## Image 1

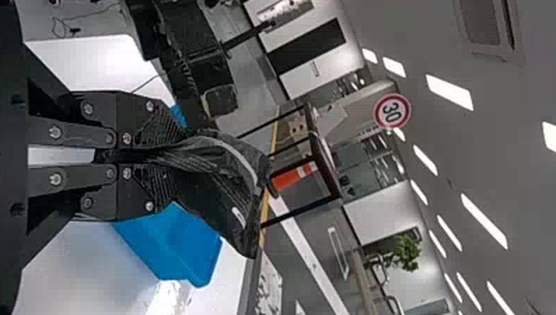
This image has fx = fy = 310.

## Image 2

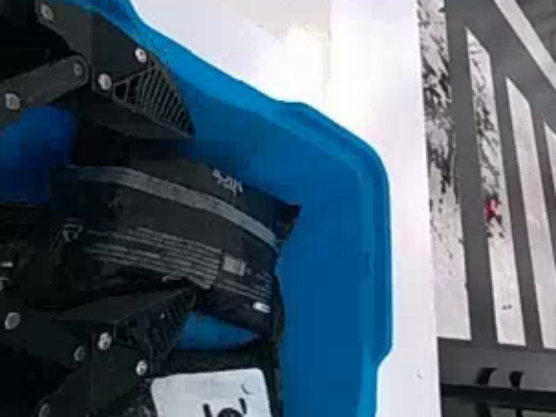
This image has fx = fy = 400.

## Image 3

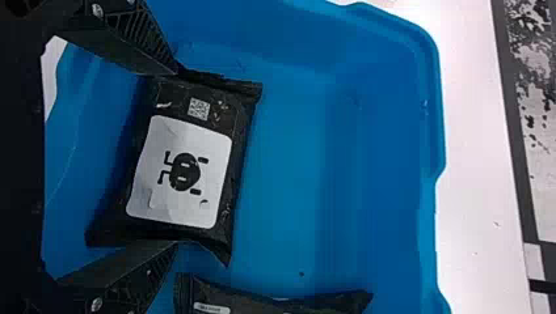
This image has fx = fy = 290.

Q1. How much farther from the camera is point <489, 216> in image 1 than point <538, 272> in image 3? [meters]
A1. 2.97 m

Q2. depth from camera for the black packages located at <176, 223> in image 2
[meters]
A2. 0.18 m

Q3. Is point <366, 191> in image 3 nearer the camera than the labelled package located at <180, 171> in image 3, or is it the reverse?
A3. The labelled package located at <180, 171> in image 3

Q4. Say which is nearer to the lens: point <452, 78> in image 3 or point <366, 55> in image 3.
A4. Point <366, 55> in image 3

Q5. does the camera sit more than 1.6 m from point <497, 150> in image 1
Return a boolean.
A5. True

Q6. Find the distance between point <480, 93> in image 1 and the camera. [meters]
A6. 3.23 m

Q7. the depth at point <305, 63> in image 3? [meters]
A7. 0.26 m

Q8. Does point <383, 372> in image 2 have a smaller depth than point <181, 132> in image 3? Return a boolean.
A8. False

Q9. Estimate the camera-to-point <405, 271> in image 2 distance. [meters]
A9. 0.36 m

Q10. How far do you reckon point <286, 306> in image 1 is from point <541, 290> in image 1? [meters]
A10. 3.32 m

